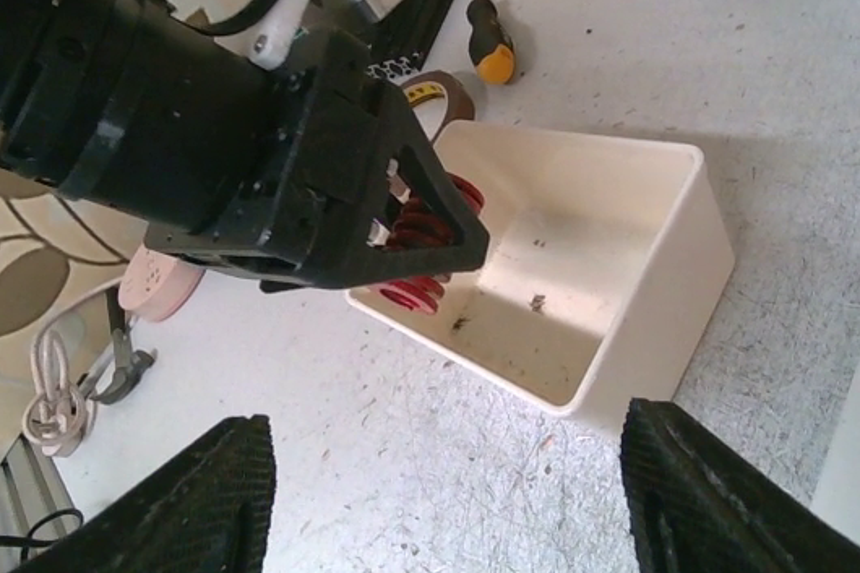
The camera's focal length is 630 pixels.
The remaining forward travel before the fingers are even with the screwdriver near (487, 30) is 389 mm.
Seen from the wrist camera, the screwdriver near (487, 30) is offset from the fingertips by 32 mm right.
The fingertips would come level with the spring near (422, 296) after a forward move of 127 mm.
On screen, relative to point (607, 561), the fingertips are higher.
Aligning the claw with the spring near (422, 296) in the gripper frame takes 6 mm left and 58 mm down.
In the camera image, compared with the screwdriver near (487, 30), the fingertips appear lower.
